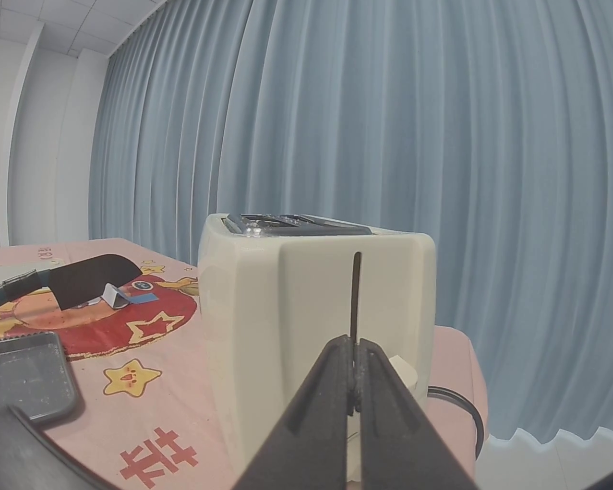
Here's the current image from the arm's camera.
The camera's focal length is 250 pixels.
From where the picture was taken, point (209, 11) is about 1271 mm away.
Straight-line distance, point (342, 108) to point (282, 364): 964 mm.
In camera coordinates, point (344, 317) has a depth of 116 mm.
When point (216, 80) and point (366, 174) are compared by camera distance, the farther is point (216, 80).
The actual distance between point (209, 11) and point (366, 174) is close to 1707 mm.
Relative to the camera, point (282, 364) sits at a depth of 106 mm.
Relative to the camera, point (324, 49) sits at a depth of 881 mm.
